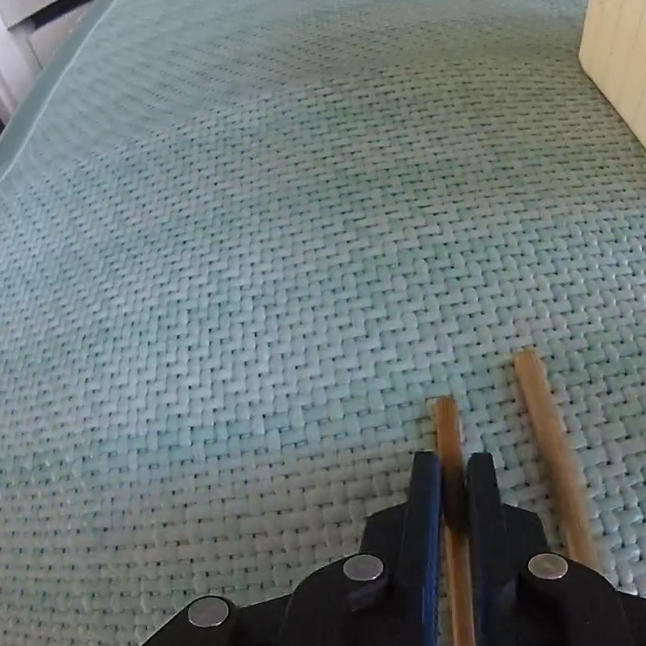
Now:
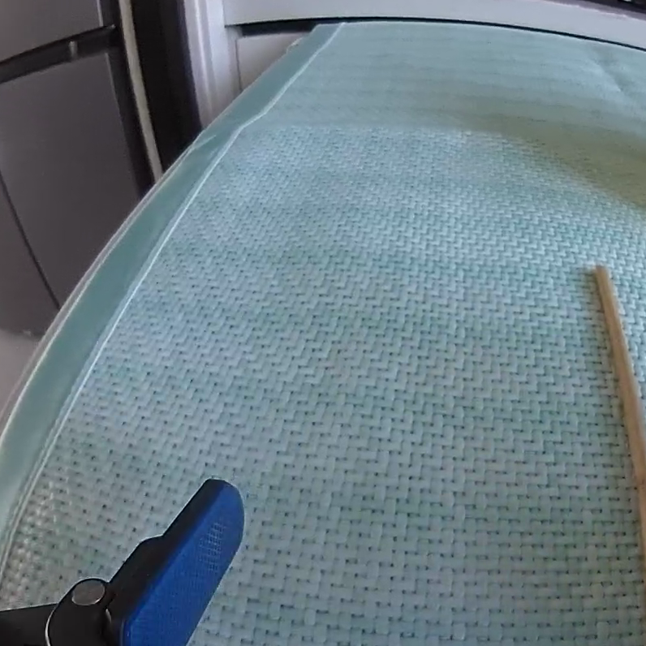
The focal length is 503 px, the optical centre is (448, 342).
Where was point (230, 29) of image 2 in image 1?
[16, 30]
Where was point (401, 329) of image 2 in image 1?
hidden
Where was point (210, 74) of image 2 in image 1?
[6, 88]
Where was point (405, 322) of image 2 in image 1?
hidden
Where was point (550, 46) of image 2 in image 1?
out of view
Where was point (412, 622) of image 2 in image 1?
out of view
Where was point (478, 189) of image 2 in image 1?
[286, 209]
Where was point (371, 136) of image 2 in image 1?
[129, 152]
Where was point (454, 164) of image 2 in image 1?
[247, 164]
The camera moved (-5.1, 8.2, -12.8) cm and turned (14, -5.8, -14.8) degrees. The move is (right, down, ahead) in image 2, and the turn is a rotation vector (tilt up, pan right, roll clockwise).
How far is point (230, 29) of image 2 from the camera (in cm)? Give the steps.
In image 1: (16, 30)
Lens distortion: too large to triangulate
Depth ~ 63.3 cm
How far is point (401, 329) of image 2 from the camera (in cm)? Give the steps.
In image 1: hidden, so can't triangulate
Depth ~ 22.3 cm
